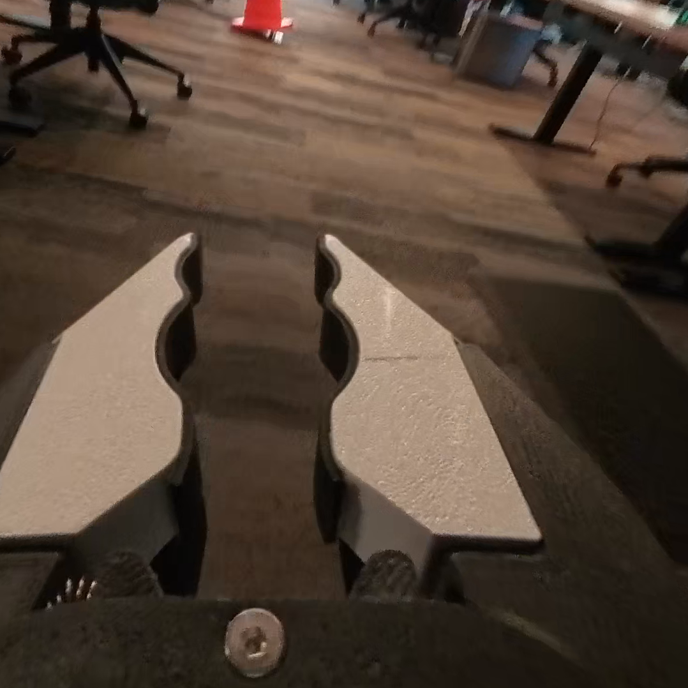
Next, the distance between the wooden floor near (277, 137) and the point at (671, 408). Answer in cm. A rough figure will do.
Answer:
Approximately 145 cm.
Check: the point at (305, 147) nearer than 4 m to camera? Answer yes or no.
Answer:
Yes.
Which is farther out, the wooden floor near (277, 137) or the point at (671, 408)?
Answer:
The wooden floor near (277, 137).
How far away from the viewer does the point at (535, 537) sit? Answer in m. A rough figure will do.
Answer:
Approximately 0.07 m.
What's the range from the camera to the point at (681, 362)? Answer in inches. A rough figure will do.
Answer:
Approximately 57 in.
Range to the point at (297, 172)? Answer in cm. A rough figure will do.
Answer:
Approximately 170 cm.
